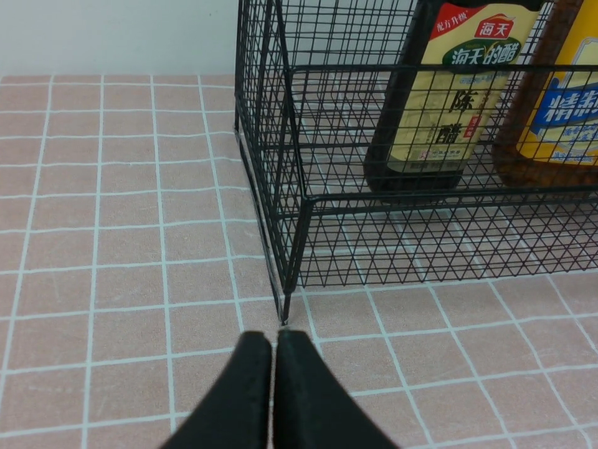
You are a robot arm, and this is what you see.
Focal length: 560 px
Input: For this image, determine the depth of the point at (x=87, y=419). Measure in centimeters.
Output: Around 31.1 cm.
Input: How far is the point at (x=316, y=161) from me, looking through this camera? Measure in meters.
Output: Around 0.505 m.
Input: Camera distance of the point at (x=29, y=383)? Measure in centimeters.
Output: Around 32.1 cm.
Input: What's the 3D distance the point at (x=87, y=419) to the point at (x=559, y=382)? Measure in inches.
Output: Around 11.5 in.
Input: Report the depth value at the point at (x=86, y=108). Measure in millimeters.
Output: Around 524 mm.
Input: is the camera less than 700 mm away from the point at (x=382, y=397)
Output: Yes.
